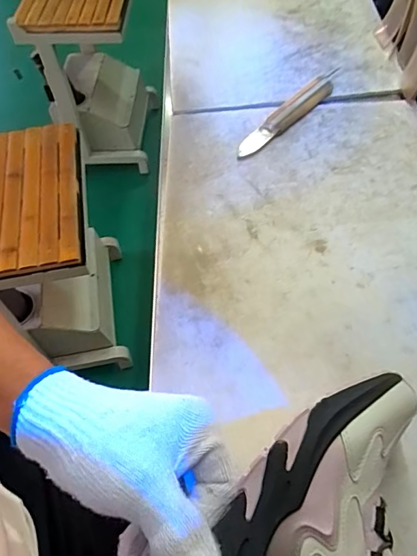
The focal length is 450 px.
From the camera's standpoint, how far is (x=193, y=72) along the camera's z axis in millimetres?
602

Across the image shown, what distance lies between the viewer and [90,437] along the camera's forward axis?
0.812ft

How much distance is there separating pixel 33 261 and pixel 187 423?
0.577 meters

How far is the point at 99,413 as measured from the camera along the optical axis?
0.848 feet

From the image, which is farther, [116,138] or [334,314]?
[116,138]

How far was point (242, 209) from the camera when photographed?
466mm

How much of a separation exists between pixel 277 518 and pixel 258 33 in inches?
25.05

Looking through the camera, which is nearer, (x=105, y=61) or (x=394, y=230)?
(x=394, y=230)

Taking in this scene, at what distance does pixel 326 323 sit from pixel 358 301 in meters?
0.039

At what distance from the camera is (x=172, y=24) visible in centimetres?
67.2

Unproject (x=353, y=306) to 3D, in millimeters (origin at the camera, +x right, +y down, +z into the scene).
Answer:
(130, 25, 399)

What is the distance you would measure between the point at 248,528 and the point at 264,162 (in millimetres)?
374

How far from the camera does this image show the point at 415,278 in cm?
41.0

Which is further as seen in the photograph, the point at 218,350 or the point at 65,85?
the point at 65,85

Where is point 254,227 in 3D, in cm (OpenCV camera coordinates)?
(4.7, -5.1, 45.4)

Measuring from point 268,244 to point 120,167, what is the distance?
1219mm

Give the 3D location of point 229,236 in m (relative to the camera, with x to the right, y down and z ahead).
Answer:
(0.021, -0.042, 0.450)

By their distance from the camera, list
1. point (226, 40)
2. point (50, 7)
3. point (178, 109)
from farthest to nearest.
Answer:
point (50, 7), point (226, 40), point (178, 109)

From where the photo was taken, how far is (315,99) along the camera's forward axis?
54.6 centimetres

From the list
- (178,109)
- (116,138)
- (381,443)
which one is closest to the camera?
(381,443)

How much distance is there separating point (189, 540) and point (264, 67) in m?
0.561

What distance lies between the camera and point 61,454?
9.85 inches

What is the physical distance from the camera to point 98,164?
1538 mm
